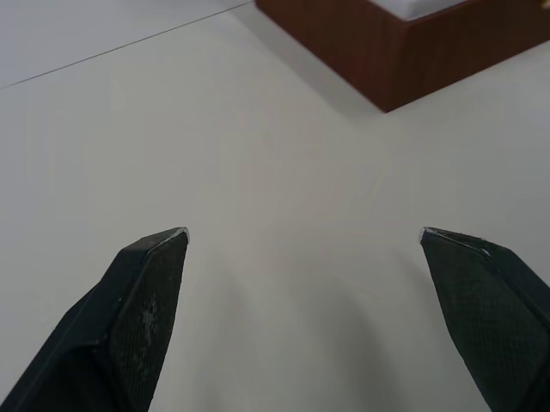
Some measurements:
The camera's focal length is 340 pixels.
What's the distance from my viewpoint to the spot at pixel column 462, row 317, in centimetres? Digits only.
7.8
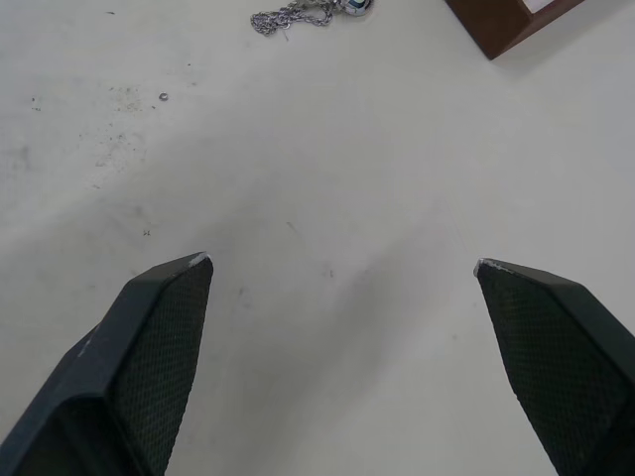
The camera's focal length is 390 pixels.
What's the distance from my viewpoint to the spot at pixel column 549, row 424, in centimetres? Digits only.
7.3
